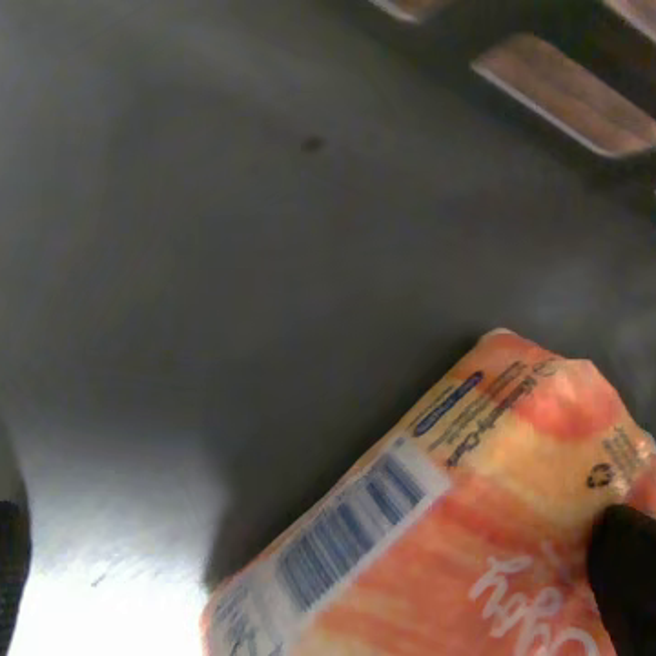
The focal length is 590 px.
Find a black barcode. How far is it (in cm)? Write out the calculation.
Pixel: (383, 494)
Endpoints: (286, 591), (407, 470)
Span in the image = √((407 - 286)² + (591 - 470)²) = 171 px
Actual span ≈ 2.6 cm
Distance = focal length · actual span / span in the image = 590 · 2.6 / 171 = 9.0 cm
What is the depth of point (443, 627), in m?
0.086
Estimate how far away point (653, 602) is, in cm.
7.9
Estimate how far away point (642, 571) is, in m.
0.081
